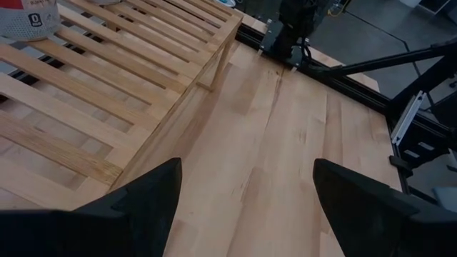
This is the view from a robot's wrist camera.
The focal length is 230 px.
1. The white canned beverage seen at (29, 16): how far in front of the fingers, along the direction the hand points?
4 inches
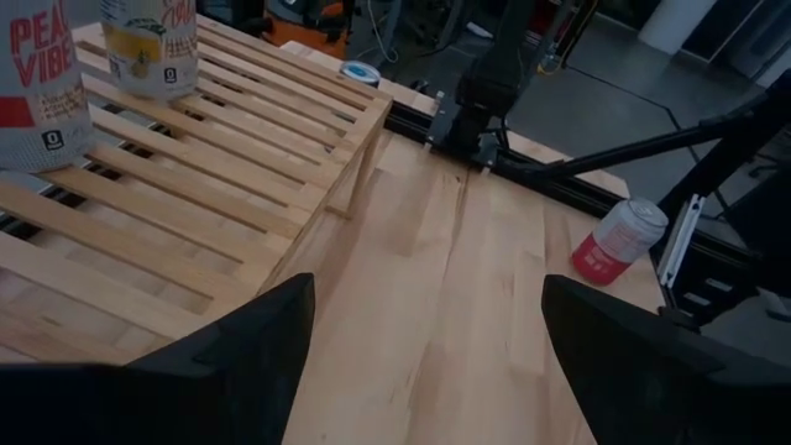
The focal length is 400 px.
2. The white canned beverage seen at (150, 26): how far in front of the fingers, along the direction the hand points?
7 inches
